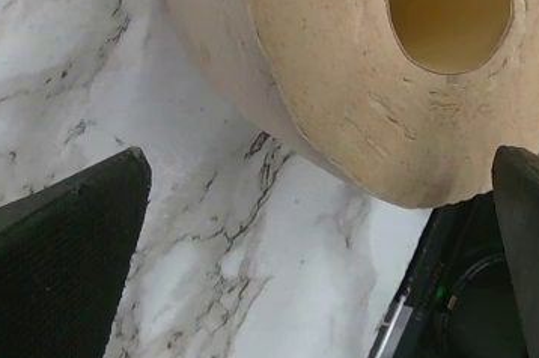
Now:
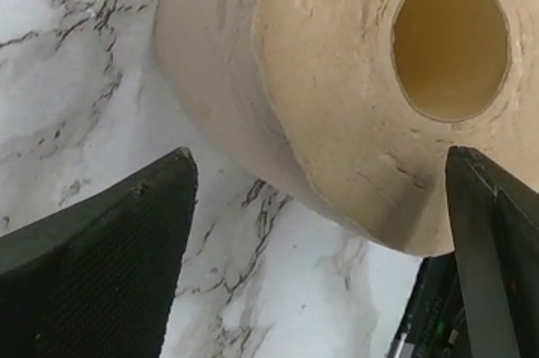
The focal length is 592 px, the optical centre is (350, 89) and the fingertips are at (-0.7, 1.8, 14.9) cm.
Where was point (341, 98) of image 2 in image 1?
[331, 41]
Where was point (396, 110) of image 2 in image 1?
[389, 58]
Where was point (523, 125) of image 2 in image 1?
[522, 84]
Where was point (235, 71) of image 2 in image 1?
[228, 10]
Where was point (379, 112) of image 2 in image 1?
[371, 58]
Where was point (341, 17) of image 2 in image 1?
out of view
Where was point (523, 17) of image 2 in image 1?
out of view
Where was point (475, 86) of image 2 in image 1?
[473, 39]
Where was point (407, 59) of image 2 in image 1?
[402, 6]
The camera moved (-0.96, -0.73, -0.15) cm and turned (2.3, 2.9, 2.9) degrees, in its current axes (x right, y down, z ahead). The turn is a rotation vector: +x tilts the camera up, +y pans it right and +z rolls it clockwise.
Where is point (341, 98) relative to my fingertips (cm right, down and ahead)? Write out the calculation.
In image 1: (331, 41)
Lens distortion: small
With the camera's turn undone = (331, 41) rotated by (-2.3, -2.9, -2.9) degrees = (299, 67)
Disparity in x = 299 - 341 = -42 px
Pixels from centre = 299 - 350 = -51 px
Depth = (focal length * move right - pixels from centre * move ahead) / disparity = (592 * (-0.96) - (-51) * (-0.15)) / (-42) = (-568.32 - 7.65) / (-42) = -575.97 / (-42) = 13.7 cm
Right of the camera = (x - centre x) * depth / focal length = (341 - 350) * 13.7 / 592 = -0.2 cm
Down from the camera = (y - centre y) * depth / focal length = (98 - 89) * 13.7 / 592 = 0.2 cm
Offset = (right, down, depth) - fingertips = (-0.2, 0.2, 13.7) - (-0.7, 1.8, 14.9) = (0.5, -1.6, -1.2) cm
Between the fingers? no
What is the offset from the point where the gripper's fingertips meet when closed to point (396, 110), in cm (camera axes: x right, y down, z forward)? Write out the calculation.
In image 1: (389, 58)
Lens distortion: small
With the camera's turn undone = (389, 58) rotated by (-2.3, -2.9, -2.9) degrees = (358, 81)
Disparity in x = 358 - 396 = -38 px
Pixels from centre = 358 - 350 = 8 px
Depth = (focal length * move right - pixels from centre * move ahead) / disparity = (592 * (-0.96) - 8 * (-0.15)) / (-38) = (-568.32 - (-1.2)) / (-38) = -567.12 / (-38) = 14.9 cm
Right of the camera = (x - centre x) * depth / focal length = (396 - 350) * 14.9 / 592 = 1.2 cm
Down from the camera = (y - centre y) * depth / focal length = (110 - 89) * 14.9 / 592 = 0.5 cm
Offset = (right, down, depth) - fingertips = (1.2, 0.5, 14.9) - (-0.7, 1.8, 14.9) = (1.9, -1.3, 0.0) cm
Between the fingers? maybe
